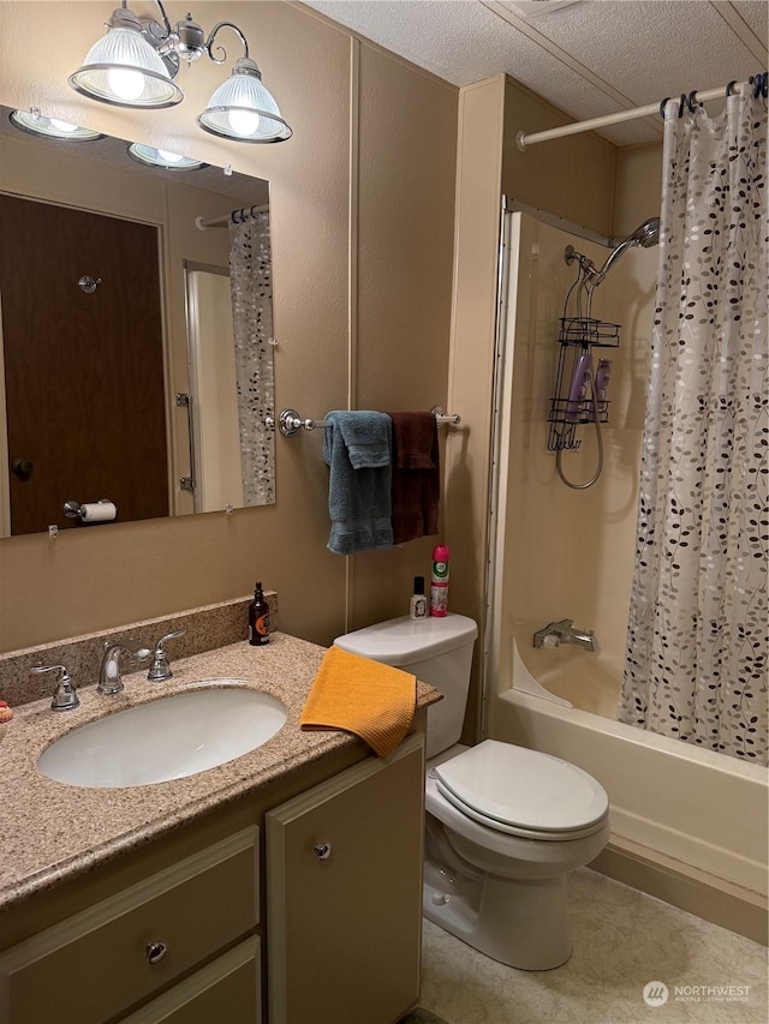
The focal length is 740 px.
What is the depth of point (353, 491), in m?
1.94
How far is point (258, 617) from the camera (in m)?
1.77
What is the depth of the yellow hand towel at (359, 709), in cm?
143.9
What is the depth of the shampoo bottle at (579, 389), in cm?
250.4
